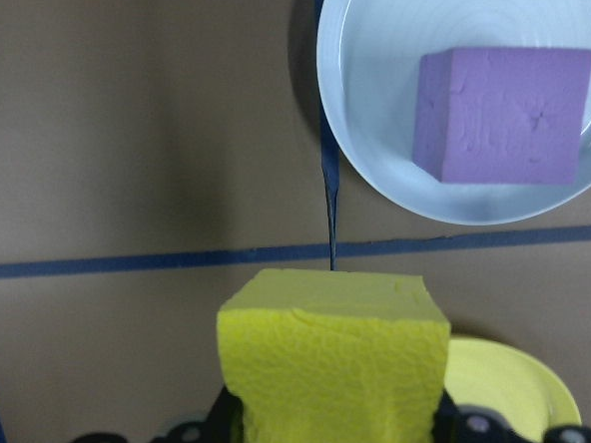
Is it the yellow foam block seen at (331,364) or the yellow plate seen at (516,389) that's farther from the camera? The yellow plate
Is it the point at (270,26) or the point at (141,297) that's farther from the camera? The point at (141,297)
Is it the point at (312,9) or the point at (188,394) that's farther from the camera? The point at (188,394)
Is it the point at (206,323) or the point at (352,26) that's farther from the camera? The point at (206,323)
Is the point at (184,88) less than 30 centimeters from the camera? Yep
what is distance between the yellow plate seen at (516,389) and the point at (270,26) 27.7 centimeters
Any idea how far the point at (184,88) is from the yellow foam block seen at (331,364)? 18.8 centimeters
